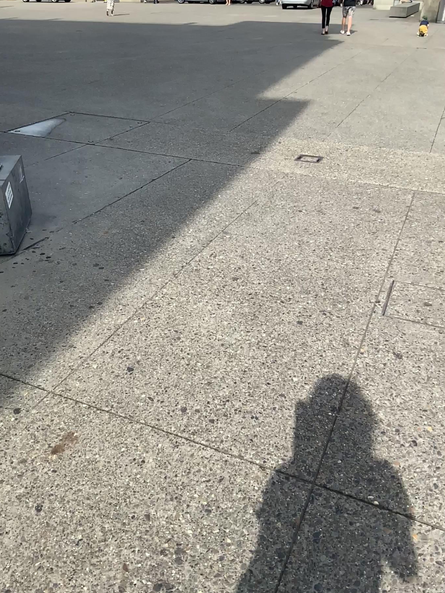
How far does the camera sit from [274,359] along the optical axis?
240 cm

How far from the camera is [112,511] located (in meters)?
1.70

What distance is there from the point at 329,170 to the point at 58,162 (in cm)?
255

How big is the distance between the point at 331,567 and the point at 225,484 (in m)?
0.42

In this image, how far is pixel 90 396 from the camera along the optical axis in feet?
7.12

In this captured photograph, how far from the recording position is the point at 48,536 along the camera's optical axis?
1.63m

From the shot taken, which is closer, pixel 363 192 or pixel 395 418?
pixel 395 418

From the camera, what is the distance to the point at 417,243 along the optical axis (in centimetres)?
345

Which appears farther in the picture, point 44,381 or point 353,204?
point 353,204

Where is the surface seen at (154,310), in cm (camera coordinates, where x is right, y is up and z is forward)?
(-36, -7, 274)

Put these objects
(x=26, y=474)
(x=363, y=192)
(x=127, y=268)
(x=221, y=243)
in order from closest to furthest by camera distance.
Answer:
(x=26, y=474) → (x=127, y=268) → (x=221, y=243) → (x=363, y=192)

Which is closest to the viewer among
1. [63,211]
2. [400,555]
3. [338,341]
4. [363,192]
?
[400,555]

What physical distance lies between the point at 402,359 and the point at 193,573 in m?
1.36

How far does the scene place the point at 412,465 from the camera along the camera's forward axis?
1873 mm

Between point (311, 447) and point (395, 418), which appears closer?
point (311, 447)

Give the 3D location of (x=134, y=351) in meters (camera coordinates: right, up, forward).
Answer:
(-0.41, -0.26, 2.43)

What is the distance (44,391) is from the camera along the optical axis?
2.19 metres

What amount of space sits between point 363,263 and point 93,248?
1.71 m

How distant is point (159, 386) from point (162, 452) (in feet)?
1.21

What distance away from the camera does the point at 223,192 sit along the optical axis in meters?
4.30

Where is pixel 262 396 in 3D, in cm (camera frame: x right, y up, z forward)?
(17, -42, 219)

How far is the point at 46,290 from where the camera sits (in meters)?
2.90

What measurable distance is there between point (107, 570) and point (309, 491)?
69 centimetres
